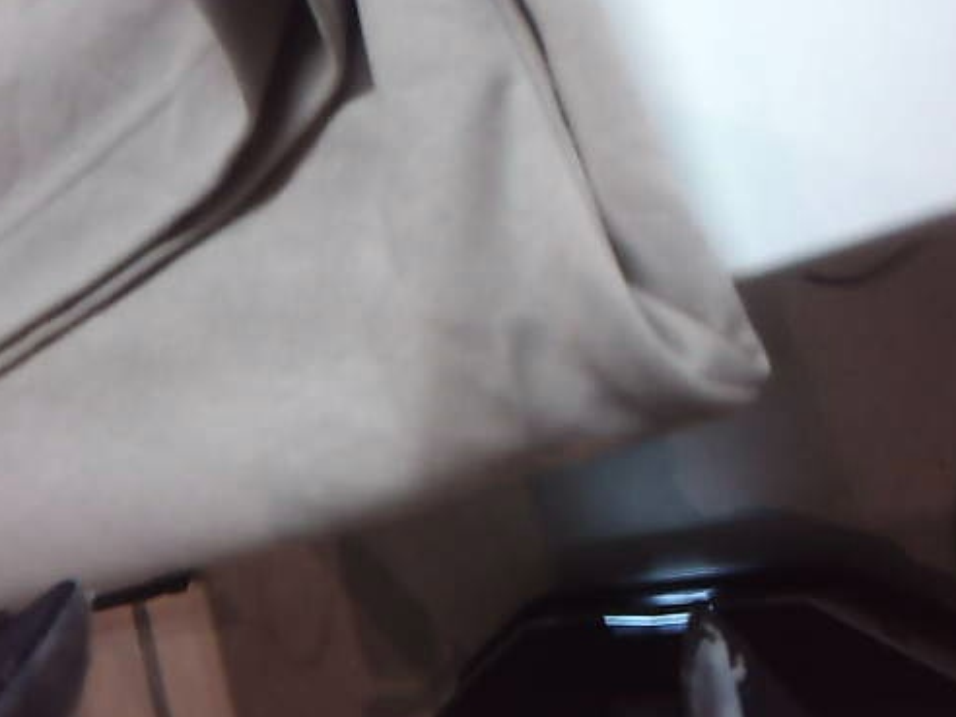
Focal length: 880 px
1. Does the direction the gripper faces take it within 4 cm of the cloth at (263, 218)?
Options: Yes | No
Yes
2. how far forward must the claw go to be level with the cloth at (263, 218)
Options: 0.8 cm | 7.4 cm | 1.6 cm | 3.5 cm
7.4 cm
